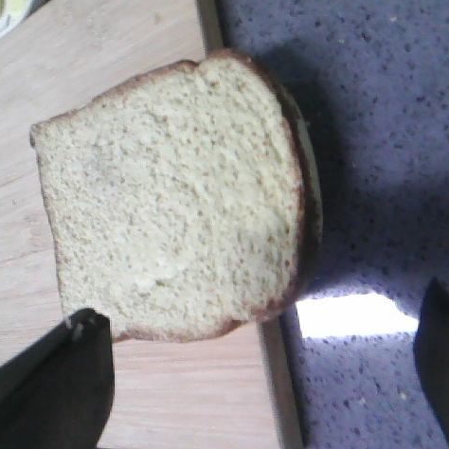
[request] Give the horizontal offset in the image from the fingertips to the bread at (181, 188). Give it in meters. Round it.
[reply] 0.03 meters left
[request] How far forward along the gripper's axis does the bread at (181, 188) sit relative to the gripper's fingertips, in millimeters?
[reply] about 80 millimeters
